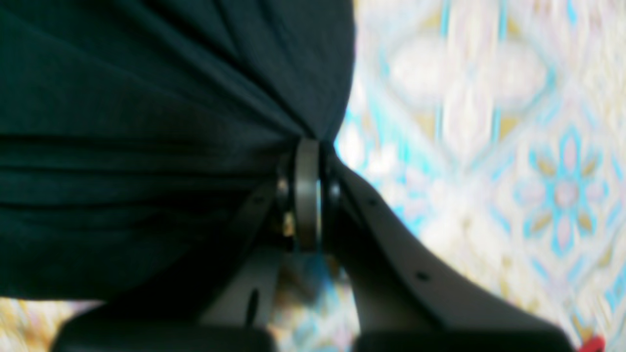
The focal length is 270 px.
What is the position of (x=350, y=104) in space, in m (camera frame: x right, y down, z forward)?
(0.019, -0.036, 0.134)

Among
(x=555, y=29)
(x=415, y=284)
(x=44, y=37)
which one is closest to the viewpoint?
(x=415, y=284)

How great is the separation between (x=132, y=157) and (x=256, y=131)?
5.3cm

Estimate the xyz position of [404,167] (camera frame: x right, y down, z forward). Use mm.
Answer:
(48, -5, 139)

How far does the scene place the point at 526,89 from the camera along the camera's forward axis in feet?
0.469

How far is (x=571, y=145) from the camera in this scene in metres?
0.148

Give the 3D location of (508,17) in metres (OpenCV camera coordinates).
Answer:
(0.103, -0.084, 0.140)

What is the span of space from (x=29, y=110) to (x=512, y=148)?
226 millimetres

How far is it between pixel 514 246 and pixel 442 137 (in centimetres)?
7.5

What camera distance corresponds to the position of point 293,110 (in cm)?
11.8

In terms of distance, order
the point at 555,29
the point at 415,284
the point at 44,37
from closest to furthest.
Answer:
the point at 415,284 → the point at 44,37 → the point at 555,29

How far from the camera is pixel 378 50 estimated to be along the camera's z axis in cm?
13.4

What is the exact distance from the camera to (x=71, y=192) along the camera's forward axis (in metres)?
0.111

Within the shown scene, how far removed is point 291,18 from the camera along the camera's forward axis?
11.6 centimetres

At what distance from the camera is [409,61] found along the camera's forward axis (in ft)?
0.444

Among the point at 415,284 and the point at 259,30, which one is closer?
the point at 415,284

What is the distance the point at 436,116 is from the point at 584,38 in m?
0.097

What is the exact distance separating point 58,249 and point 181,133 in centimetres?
7.2

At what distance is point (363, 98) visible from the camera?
0.440 ft

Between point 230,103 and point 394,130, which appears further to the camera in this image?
point 394,130

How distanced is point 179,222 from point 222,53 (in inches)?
2.99

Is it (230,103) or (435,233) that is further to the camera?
(435,233)

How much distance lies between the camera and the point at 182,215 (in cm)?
11.9
